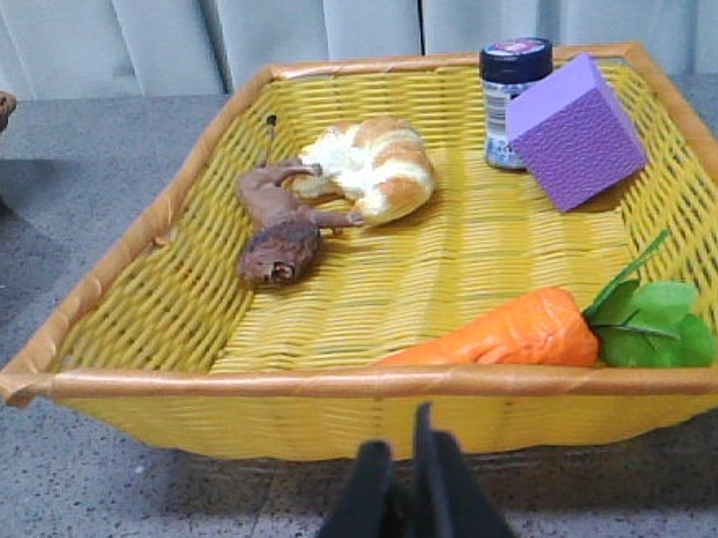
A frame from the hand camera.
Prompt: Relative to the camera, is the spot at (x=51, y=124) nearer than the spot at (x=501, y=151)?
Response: no

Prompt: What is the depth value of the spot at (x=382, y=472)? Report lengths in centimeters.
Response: That's 9.9 centimeters.

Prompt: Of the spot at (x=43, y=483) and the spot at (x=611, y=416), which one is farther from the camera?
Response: The spot at (x=43, y=483), I'd say.

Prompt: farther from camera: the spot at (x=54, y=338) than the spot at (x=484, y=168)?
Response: no

